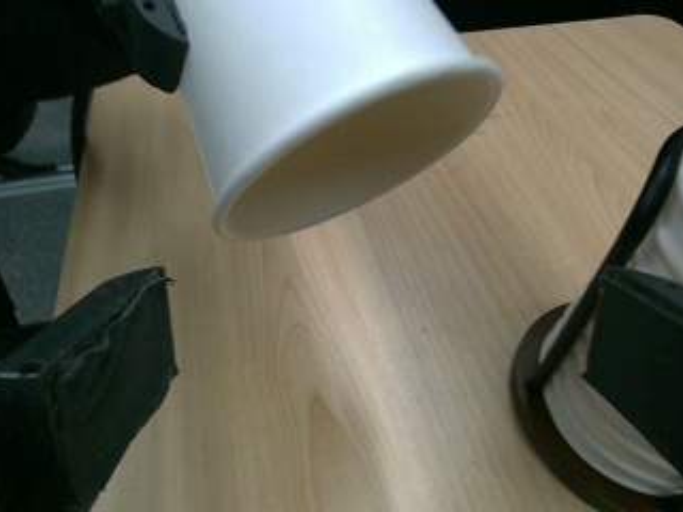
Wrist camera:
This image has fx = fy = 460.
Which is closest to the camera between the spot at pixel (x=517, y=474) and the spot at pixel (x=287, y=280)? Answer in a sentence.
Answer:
That's the spot at pixel (x=517, y=474).
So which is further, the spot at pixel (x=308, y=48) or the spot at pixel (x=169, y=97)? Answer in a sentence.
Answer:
The spot at pixel (x=169, y=97) is deeper.
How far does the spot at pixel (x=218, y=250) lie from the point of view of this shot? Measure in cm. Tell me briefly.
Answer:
27.7 cm from the camera.
